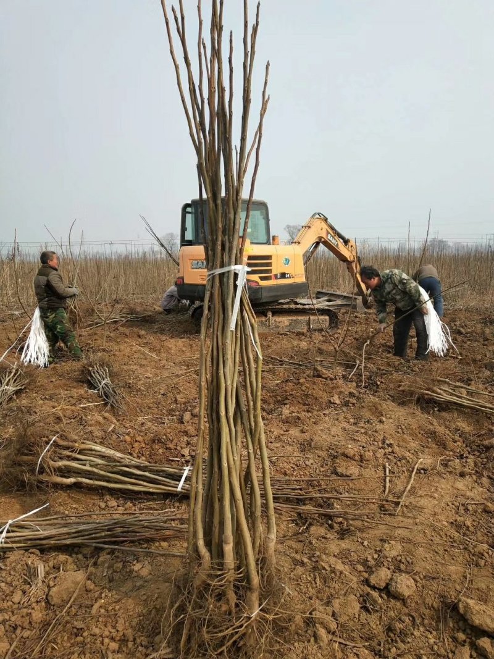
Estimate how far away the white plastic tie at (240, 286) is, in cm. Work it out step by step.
Edge pixels: (246, 265), (230, 329)
Actual size ≈ 25.1 cm
Size in the image = √((246 − 230)² + (329 − 265)²) = 66 px
Focal length ≈ 420 px
Distance from the camera = focal length × actual size ÷ size in the image = 420 × 25.1 ÷ 66 = 159.7 cm
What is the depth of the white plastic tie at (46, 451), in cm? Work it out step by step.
Edge pixels: (57, 434), (35, 475)
Actual size ≈ 28.7 cm
Size in the image = √((57 − 35)² + (475 − 434)²) = 47 px
Distance from the camera = focal length × actual size ÷ size in the image = 420 × 28.7 ÷ 47 = 256.5 cm
